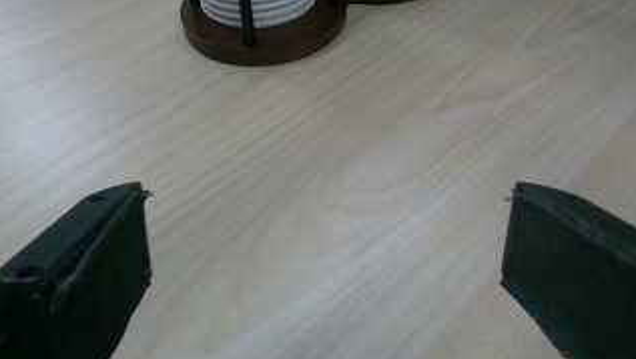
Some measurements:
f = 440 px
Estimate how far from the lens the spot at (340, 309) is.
approximately 6.3 in
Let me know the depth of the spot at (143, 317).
approximately 6.2 in
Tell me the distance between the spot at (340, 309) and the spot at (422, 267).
approximately 1.5 in
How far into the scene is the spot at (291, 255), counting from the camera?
approximately 6.9 in
